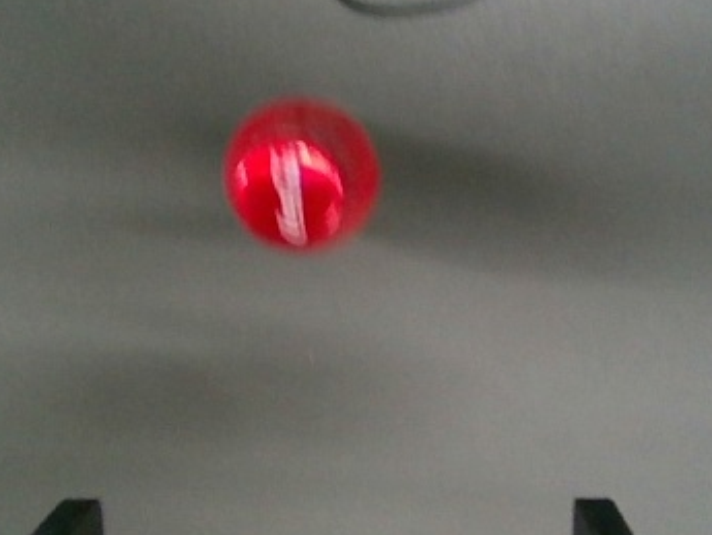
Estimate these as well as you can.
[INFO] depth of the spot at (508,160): 37.1 centimetres.
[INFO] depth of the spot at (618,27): 36.4 centimetres.
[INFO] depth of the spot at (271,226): 20.5 centimetres.
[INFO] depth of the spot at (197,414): 38.4 centimetres.
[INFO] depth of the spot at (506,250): 37.8 centimetres.
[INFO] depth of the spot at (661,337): 38.9 centimetres.
